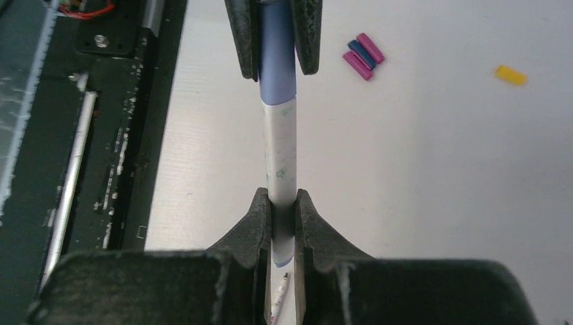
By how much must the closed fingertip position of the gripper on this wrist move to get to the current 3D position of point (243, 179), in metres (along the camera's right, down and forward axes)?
(-0.048, 0.001, 0.174)

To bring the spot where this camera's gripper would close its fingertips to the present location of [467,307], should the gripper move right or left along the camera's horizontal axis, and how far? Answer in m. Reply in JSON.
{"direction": "right", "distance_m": 0.021}

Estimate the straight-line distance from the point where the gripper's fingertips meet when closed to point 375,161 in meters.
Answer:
0.203

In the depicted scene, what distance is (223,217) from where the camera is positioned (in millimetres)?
315

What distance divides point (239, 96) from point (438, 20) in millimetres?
263

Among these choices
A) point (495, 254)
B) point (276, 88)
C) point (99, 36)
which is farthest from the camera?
point (99, 36)

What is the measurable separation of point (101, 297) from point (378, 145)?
32.4 cm

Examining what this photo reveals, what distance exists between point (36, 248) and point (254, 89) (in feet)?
0.954

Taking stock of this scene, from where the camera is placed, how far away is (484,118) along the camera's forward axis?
0.335m

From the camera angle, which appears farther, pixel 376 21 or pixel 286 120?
pixel 376 21

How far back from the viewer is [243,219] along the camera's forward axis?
0.103m

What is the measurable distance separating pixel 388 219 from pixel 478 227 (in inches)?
3.85

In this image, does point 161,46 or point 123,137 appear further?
point 161,46

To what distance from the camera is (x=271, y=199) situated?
4.75 inches

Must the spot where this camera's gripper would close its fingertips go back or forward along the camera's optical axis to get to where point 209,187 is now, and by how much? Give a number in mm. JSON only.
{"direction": "forward", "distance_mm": 172}

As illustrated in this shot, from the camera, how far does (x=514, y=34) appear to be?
1.161ft

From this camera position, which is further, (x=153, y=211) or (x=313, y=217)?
(x=153, y=211)

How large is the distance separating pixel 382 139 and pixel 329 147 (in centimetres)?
6.2

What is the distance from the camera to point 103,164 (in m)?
0.324

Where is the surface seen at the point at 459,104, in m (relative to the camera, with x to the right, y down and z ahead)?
(0.199, -0.068, 0.338)

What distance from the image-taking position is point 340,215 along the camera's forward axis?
12.41 inches

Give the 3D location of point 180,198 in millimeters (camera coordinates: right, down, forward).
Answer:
(-119, 40, 320)

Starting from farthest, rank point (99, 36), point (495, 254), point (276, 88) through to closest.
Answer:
point (99, 36)
point (495, 254)
point (276, 88)

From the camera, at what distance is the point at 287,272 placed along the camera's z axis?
303mm

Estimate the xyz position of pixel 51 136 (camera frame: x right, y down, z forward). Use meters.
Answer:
(-0.270, -0.030, 0.328)

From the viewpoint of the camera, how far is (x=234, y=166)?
1.068 ft

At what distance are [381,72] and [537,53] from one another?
19.3 centimetres
